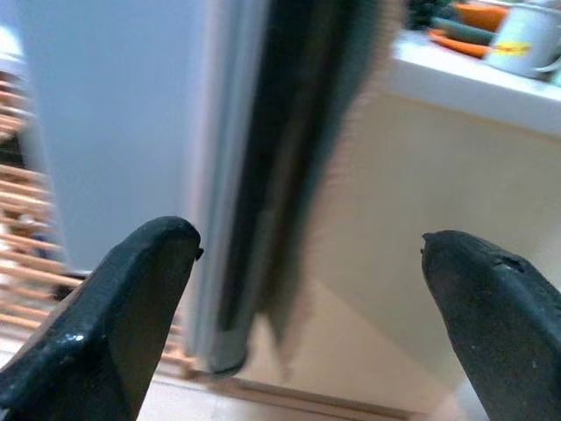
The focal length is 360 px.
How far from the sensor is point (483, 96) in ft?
1.20

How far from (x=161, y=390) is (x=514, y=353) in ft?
2.91

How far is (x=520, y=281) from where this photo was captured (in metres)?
0.07

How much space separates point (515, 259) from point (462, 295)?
1.4cm

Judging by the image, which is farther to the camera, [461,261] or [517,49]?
[517,49]

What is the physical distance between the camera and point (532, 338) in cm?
6.2

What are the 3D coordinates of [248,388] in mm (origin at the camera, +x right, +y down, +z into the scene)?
(-76, 426, 830)

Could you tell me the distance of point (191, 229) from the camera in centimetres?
10.1

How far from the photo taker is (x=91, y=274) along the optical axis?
0.07 meters

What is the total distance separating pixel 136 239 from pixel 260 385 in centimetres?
82.3

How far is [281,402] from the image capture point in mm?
838

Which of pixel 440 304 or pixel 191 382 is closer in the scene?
pixel 440 304

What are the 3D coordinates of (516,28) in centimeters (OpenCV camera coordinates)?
(33.9, -25.6, 50.9)

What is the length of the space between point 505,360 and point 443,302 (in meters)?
0.03

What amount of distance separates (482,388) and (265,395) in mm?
872

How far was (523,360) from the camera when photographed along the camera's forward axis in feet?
0.21

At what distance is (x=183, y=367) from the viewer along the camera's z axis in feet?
2.77

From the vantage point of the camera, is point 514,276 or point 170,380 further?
point 170,380

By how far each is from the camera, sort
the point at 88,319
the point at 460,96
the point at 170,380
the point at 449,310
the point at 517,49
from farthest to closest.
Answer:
the point at 170,380
the point at 517,49
the point at 460,96
the point at 449,310
the point at 88,319

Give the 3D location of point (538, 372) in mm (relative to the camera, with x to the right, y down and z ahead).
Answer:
(44, 29, 61)

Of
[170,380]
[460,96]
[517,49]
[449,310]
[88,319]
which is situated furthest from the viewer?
[170,380]

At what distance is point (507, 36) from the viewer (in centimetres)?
52.0
